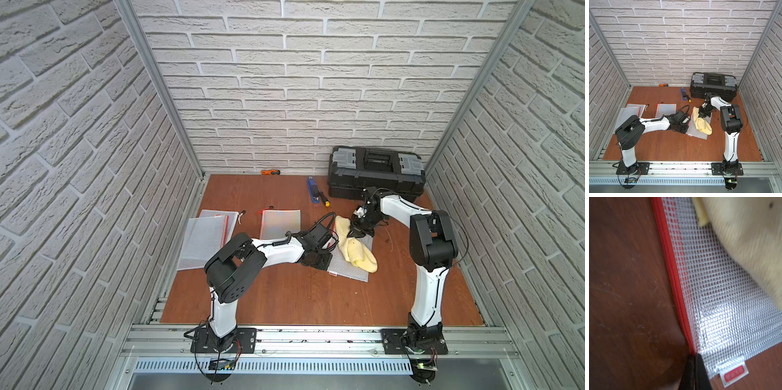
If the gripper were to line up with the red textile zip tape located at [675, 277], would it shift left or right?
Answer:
left
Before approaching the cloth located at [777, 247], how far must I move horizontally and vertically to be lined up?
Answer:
right by 4.8 cm, up by 8.3 cm
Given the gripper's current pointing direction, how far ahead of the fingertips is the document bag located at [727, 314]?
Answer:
about 1.9 cm
